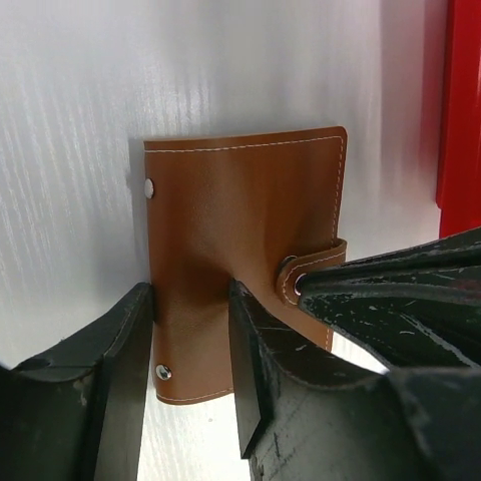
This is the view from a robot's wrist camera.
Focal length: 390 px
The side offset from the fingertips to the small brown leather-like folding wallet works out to 0.02 meters to the right.
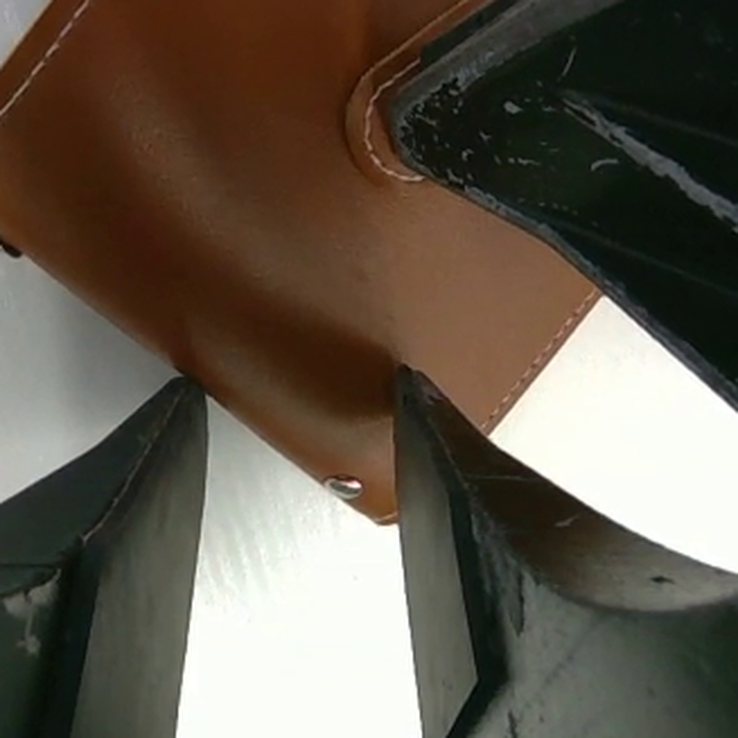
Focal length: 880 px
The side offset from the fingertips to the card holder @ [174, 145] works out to 0.02 meters to the left.
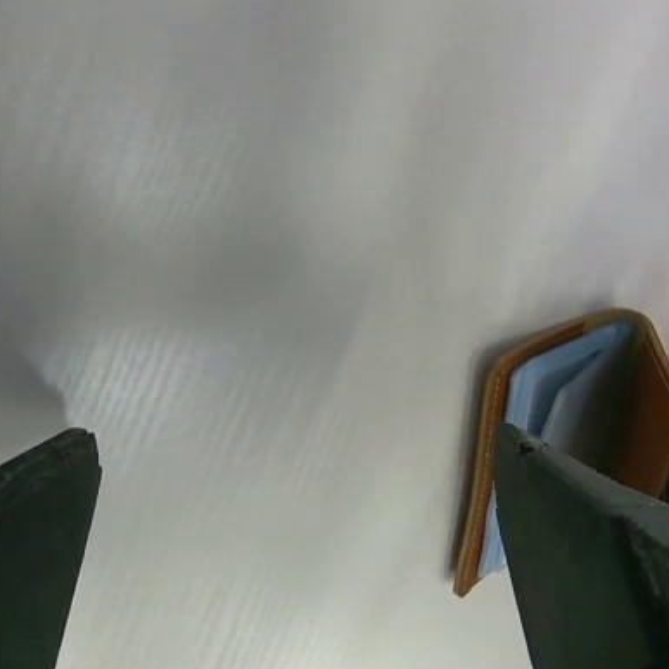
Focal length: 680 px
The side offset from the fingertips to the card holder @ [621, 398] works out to 0.14 meters to the right.
